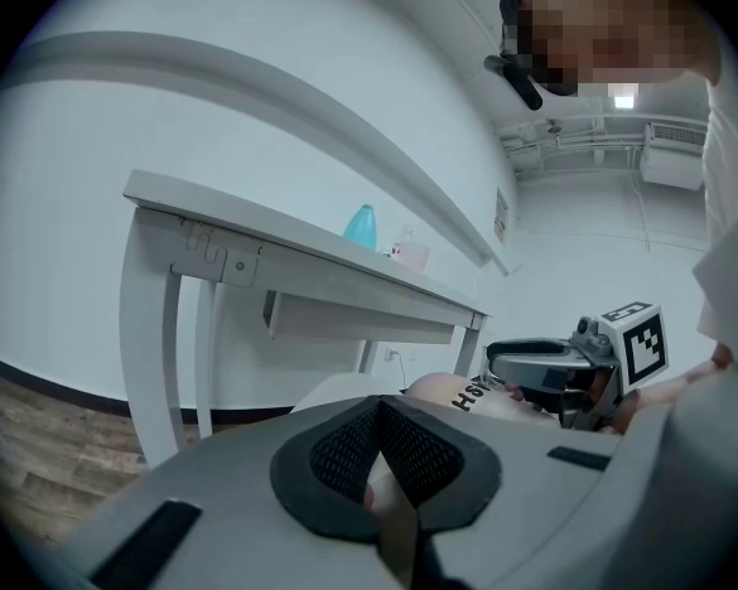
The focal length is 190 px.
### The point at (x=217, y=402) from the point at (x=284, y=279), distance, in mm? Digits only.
853

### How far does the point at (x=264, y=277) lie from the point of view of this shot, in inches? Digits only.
7.4

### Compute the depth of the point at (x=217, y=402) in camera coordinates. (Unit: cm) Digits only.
63.0

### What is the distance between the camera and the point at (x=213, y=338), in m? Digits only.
0.622

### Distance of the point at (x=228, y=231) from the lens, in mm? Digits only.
158

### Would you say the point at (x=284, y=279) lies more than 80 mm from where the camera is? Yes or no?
yes

